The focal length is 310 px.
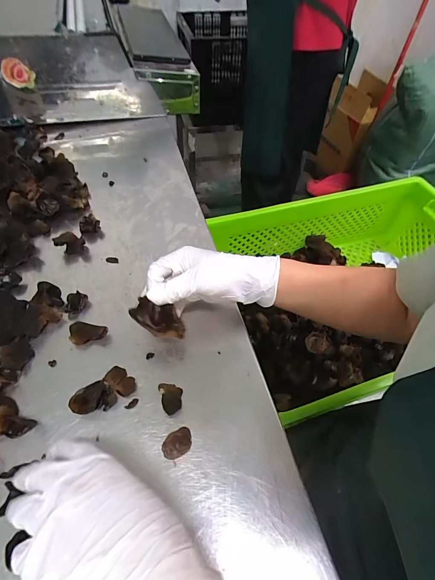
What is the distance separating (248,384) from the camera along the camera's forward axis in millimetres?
364

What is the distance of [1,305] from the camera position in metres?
0.371

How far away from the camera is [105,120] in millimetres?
711

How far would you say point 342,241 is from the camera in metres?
0.837

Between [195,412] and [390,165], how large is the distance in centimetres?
134.1

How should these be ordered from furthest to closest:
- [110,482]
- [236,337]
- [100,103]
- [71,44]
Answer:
[100,103] > [71,44] > [236,337] > [110,482]

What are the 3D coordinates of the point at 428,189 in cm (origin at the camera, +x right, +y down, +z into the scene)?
(50.3, -24.0, 74.6)

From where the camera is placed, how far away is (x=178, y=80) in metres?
0.678

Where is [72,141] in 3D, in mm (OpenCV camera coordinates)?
(-312, -319, 674)

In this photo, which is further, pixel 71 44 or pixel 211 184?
pixel 211 184

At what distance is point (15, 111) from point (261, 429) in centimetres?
77.0

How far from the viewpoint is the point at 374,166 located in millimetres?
1307

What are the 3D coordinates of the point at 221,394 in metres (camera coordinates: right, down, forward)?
(0.005, 0.119, 0.356)

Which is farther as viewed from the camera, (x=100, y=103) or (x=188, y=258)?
(x=100, y=103)

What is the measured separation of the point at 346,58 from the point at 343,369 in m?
0.913

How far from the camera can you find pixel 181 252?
0.361 m

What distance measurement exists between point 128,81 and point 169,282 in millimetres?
575

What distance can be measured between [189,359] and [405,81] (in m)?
1.211

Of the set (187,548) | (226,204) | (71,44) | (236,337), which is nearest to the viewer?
(187,548)

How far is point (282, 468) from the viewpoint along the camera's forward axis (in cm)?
31.5

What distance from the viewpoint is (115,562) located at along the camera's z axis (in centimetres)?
17.4

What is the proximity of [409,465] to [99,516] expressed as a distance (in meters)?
0.206

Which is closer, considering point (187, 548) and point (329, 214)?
point (187, 548)
